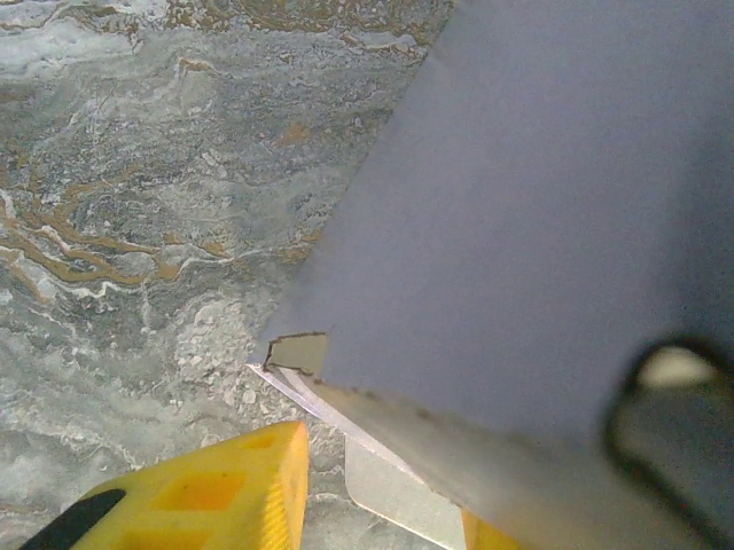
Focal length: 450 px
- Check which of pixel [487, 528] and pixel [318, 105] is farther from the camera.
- pixel [318, 105]
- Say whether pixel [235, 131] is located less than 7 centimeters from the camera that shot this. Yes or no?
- no
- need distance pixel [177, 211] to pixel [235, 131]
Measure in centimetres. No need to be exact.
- 3 centimeters
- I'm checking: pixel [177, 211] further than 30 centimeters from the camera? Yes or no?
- no
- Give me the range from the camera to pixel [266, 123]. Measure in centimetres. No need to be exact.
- 15 centimeters
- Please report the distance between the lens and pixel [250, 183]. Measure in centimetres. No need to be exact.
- 15 centimeters
